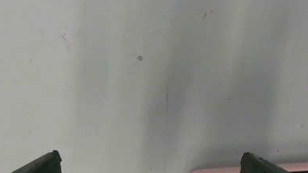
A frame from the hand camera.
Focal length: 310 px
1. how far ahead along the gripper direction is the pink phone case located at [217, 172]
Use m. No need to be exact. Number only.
0.04
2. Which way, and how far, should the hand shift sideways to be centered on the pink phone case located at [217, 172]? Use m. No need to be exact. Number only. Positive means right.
0.05
